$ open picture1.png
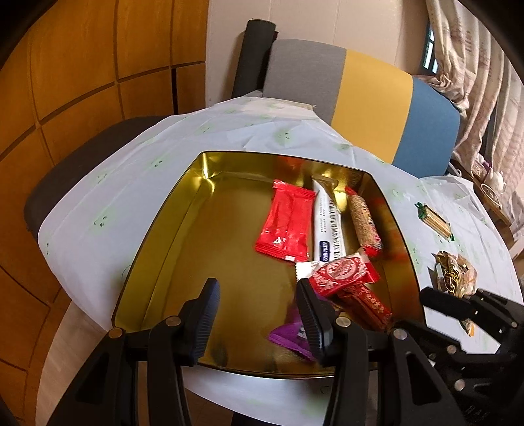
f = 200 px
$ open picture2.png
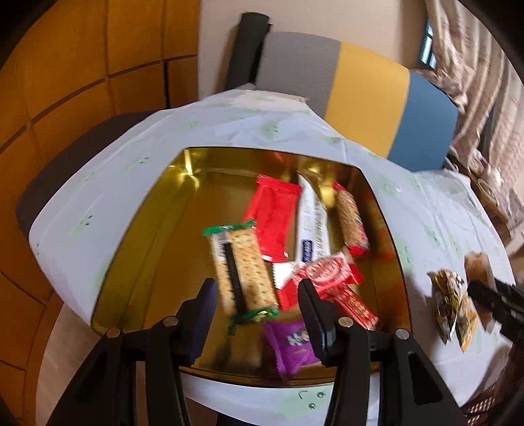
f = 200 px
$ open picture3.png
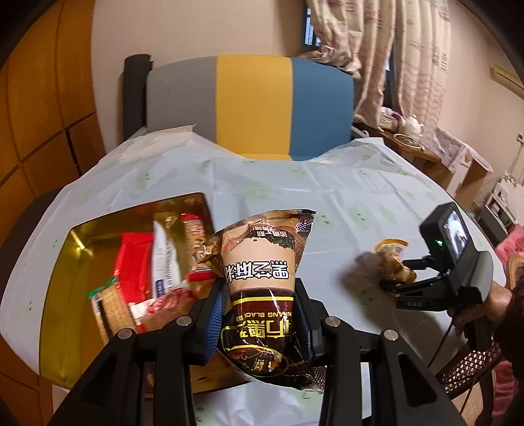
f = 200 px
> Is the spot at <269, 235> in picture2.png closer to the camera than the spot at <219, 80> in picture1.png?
Yep
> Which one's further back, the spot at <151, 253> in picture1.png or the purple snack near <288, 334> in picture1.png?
The spot at <151, 253> in picture1.png
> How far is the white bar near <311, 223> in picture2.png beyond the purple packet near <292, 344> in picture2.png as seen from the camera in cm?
10.0 cm
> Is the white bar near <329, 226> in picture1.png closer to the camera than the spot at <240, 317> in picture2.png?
Nope
